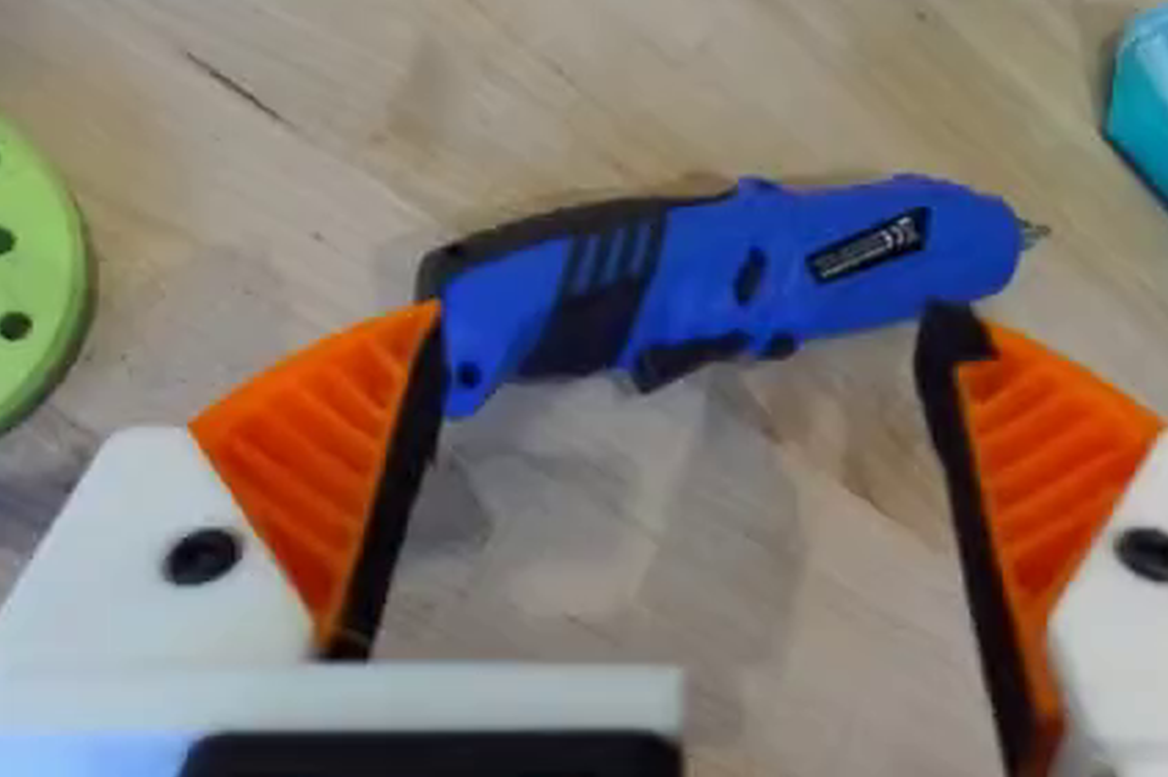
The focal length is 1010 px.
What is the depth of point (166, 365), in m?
0.246
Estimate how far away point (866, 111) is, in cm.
36.4
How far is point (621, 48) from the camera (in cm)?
32.2
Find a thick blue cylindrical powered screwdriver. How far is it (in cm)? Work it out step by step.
Position in the image: (640, 287)
Edge pixels: (716, 197), (743, 357)
Size in the image = √((743 - 716)² + (357 - 197)²) = 162 px
Physical size ≈ 4.6 cm
Depth = focal length × physical size / size in the image = 1010 × 4.6 / 162 = 28.7 cm
